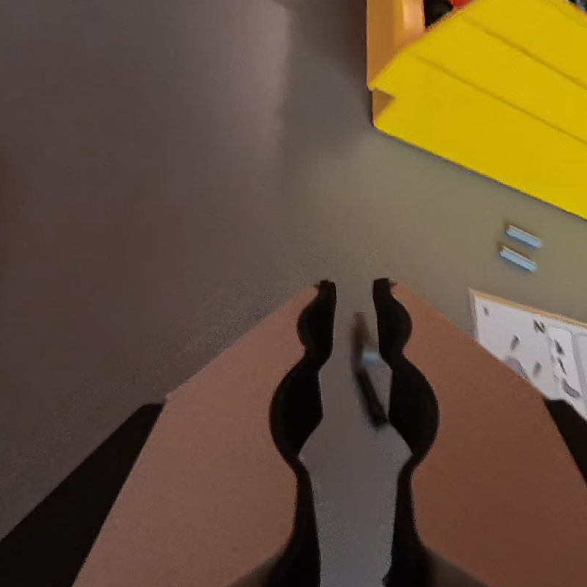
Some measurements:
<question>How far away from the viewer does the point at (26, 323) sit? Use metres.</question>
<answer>About 0.189 metres.</answer>
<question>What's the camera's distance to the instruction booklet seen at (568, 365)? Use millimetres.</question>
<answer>About 286 millimetres.</answer>
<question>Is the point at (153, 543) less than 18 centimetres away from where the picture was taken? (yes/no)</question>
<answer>Yes.</answer>
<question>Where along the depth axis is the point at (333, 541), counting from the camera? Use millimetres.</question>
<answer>About 198 millimetres.</answer>
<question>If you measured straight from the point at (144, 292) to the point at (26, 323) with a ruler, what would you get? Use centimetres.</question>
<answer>About 3.7 centimetres.</answer>
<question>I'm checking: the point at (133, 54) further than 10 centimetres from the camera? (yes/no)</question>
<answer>Yes.</answer>
